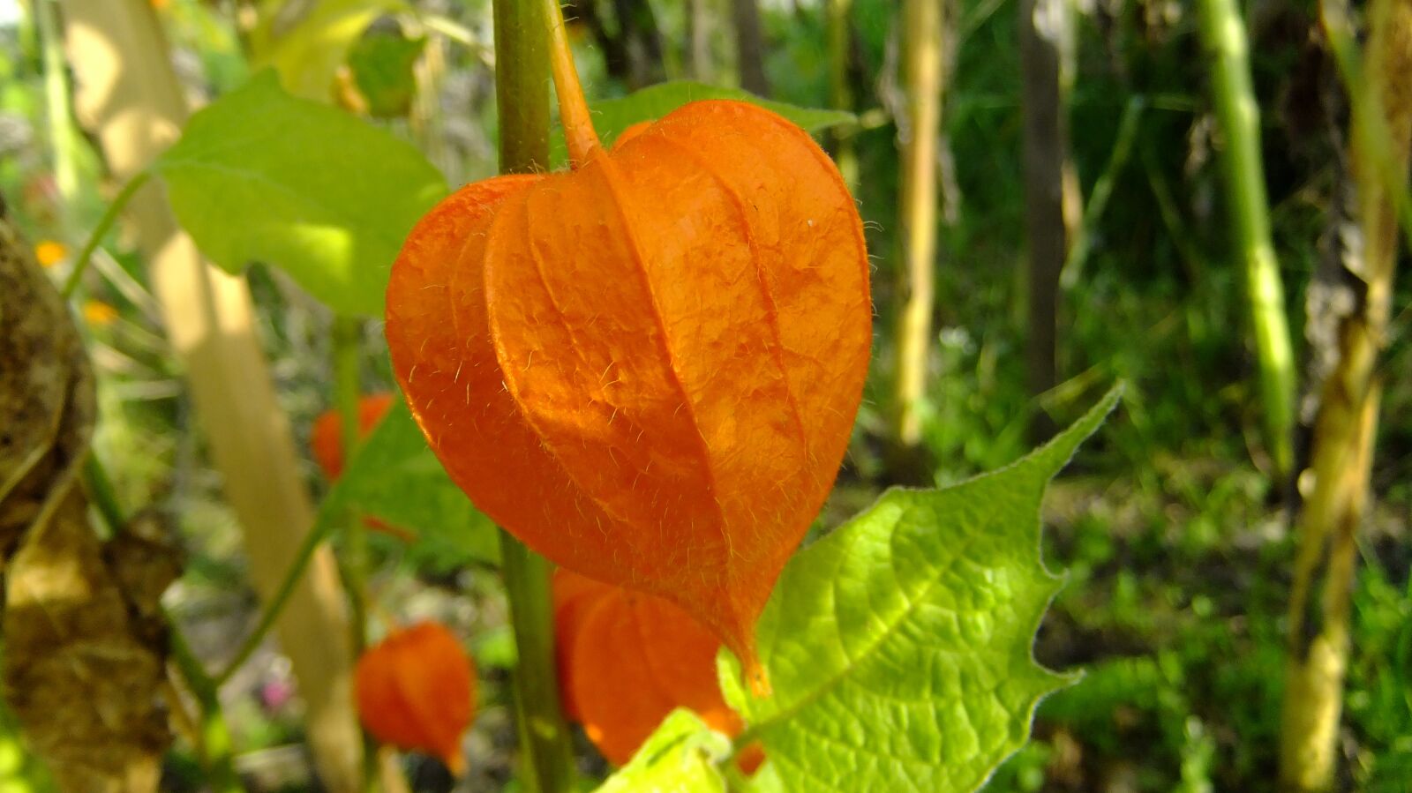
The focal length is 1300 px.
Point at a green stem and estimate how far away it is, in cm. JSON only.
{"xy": [350, 446], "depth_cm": 29.2}
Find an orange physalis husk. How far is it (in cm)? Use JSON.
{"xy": [632, 663], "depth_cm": 18.7}
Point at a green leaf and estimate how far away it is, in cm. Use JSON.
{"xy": [682, 94], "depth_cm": 18.2}
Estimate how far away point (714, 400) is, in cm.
13.9
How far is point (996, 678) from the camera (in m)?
0.167
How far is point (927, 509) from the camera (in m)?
0.172
